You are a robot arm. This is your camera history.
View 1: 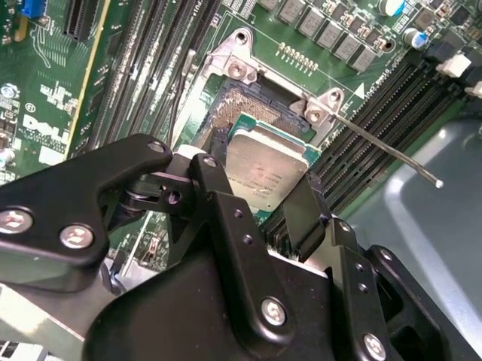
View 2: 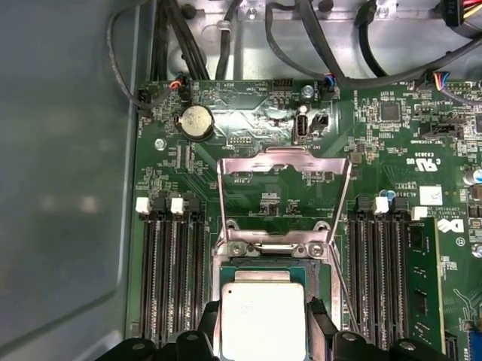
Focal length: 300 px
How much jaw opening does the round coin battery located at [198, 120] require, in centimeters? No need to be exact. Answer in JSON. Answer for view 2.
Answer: {"result_cm": 2}
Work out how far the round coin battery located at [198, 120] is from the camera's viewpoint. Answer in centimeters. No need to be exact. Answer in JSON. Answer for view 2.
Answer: {"result_cm": 19}
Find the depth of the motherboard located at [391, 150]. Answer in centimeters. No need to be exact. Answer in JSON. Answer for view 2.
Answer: {"result_cm": 19}
